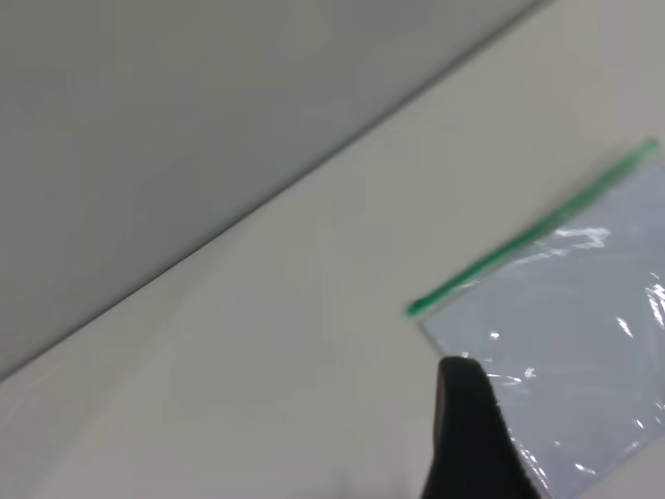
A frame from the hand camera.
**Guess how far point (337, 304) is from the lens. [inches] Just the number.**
27.2

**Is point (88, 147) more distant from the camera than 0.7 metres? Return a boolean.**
False

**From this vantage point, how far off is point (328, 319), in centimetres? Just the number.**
68.6

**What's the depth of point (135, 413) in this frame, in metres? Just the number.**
0.673

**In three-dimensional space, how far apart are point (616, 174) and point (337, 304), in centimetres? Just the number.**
33.5

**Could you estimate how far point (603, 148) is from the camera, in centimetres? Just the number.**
70.9

